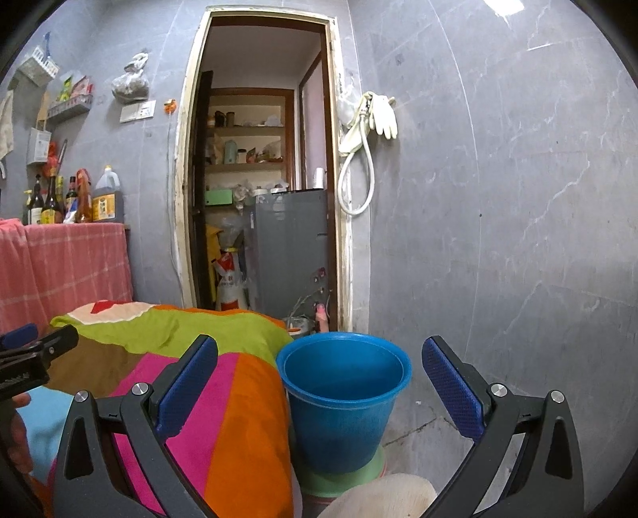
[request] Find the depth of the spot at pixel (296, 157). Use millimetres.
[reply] Maybe 2130 millimetres.
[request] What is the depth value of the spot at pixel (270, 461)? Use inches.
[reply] Estimated at 8 inches.
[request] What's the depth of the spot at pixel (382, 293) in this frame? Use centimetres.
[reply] 108 centimetres or so.
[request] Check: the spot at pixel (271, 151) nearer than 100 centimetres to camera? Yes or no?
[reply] No
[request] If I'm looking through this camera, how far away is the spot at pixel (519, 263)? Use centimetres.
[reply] Looks like 45 centimetres.
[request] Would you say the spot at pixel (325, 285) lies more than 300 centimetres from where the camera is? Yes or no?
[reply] No
